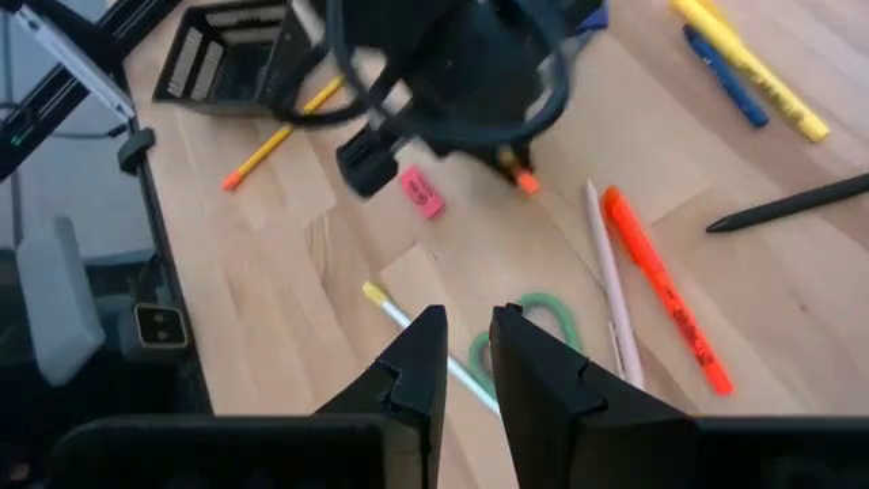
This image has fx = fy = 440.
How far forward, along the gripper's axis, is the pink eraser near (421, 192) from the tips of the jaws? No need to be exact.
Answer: Roughly 25 centimeters.
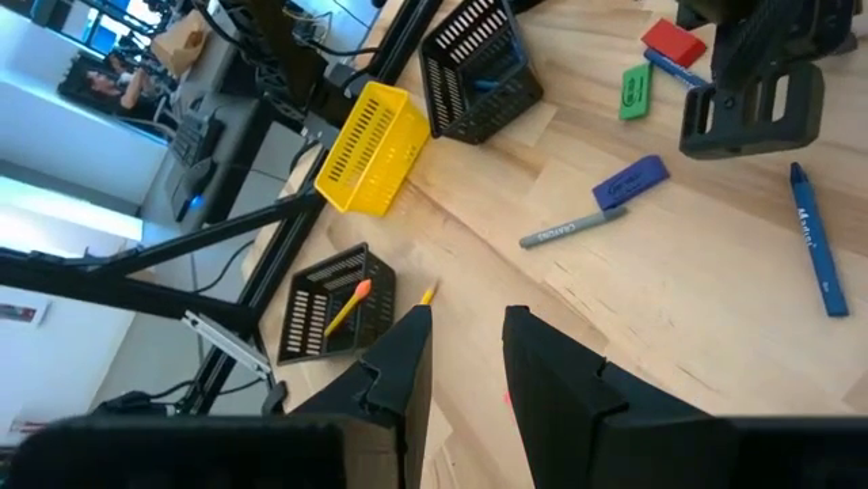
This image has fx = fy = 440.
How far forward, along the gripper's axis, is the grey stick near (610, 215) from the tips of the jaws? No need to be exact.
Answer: Roughly 21 centimeters.
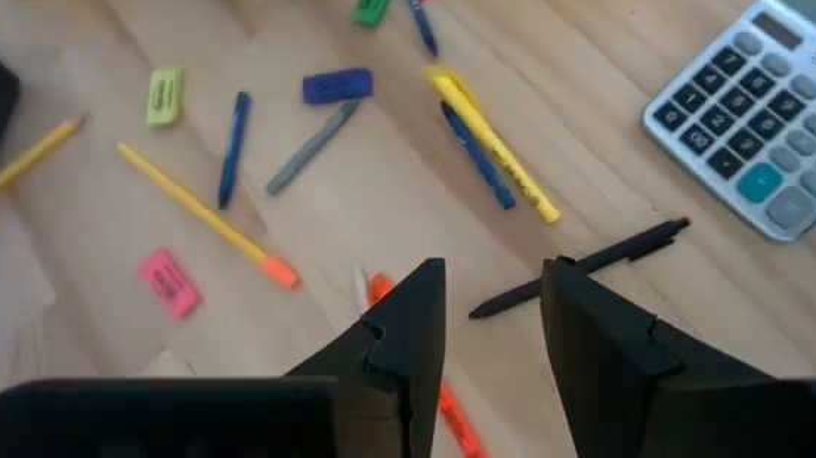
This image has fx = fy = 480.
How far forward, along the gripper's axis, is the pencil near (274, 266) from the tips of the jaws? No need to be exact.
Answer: Roughly 18 centimeters.
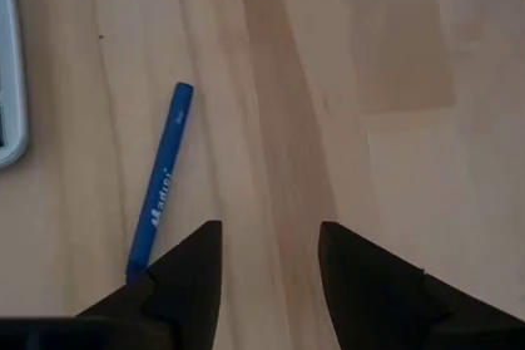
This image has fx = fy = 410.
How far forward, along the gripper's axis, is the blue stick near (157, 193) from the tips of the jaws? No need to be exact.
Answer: Roughly 5 centimeters.
